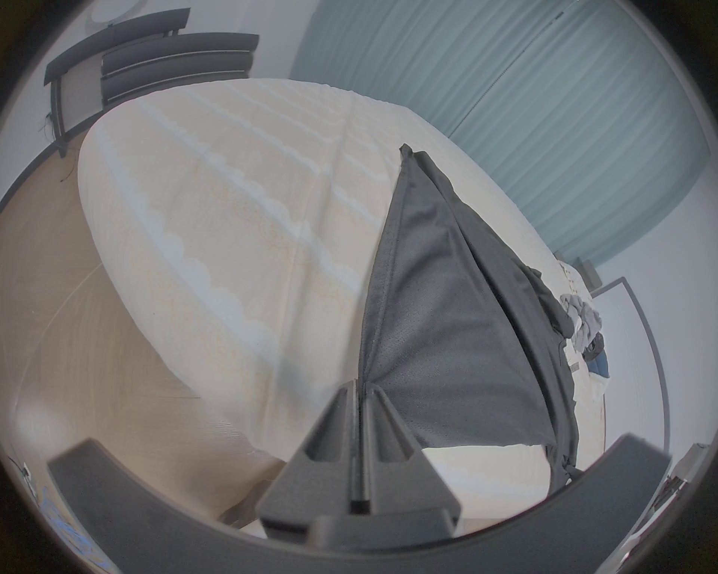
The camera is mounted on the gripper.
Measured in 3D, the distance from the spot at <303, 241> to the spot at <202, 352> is 9.6 cm.
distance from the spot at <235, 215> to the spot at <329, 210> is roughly 7.6 cm
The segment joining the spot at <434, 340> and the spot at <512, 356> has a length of 12.9 cm.
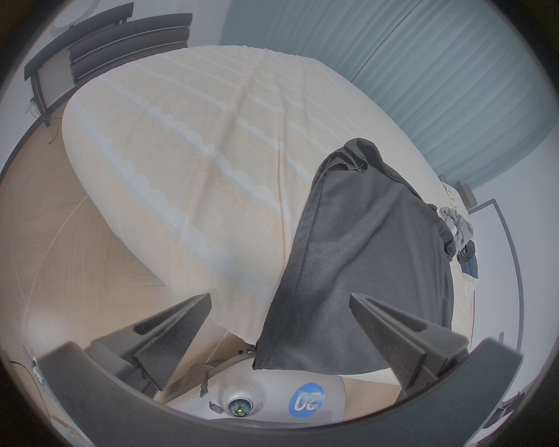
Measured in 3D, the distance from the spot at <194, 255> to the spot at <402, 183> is 44.3 cm.
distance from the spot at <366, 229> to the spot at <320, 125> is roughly 20.7 cm
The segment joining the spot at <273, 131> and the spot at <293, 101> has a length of 12.5 cm.
